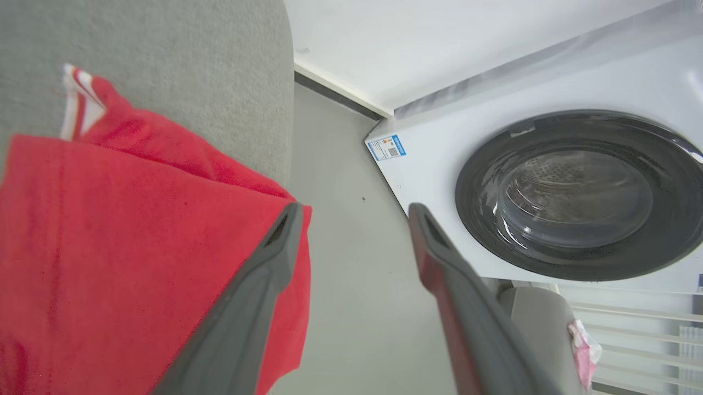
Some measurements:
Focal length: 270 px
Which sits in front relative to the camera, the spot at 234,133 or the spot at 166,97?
the spot at 166,97
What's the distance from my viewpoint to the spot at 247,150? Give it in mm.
241 mm
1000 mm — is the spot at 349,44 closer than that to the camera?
yes
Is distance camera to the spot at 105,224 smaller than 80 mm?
no
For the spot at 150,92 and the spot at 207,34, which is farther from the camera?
the spot at 207,34
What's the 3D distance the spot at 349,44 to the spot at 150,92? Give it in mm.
487 mm
